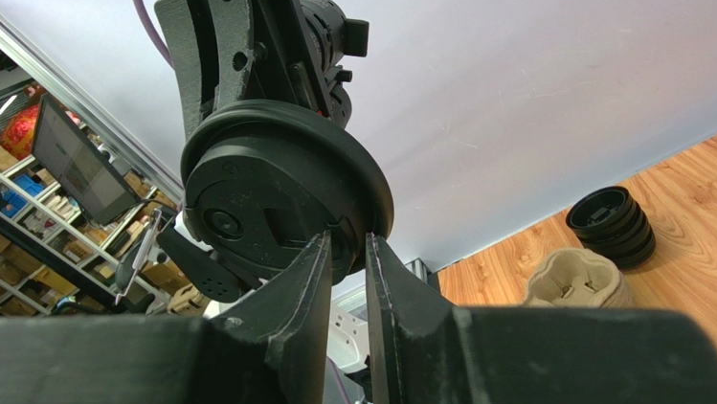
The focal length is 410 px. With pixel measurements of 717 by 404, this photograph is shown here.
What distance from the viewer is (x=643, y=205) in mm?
656

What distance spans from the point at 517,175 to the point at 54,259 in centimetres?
440.3

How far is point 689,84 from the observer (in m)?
0.663

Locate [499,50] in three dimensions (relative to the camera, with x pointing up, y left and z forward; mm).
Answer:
(239, -221, 647)

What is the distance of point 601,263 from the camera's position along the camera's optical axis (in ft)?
1.742

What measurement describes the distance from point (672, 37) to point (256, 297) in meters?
0.783

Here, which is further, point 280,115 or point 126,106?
point 126,106

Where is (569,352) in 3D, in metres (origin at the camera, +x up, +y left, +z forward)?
(-0.012, -0.016, 0.032)

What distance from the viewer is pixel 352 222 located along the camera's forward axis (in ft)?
0.491

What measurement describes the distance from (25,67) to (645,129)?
1.066 meters

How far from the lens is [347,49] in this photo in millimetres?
321

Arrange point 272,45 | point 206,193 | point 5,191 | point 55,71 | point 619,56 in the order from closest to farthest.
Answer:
point 206,193
point 272,45
point 619,56
point 55,71
point 5,191

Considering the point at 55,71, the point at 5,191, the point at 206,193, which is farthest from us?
the point at 5,191

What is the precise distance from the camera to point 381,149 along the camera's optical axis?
0.751 m

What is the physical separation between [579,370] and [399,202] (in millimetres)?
779

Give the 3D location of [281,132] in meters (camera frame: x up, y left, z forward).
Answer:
(0.025, 0.028, 0.150)

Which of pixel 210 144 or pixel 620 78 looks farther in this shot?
pixel 620 78

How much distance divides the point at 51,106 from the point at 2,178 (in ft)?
12.584

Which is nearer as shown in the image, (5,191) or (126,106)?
(126,106)

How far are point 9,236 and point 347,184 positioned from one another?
4.816 m

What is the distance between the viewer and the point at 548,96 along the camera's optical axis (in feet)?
2.238

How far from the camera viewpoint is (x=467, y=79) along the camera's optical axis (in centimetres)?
67.4

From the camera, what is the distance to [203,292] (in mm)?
508
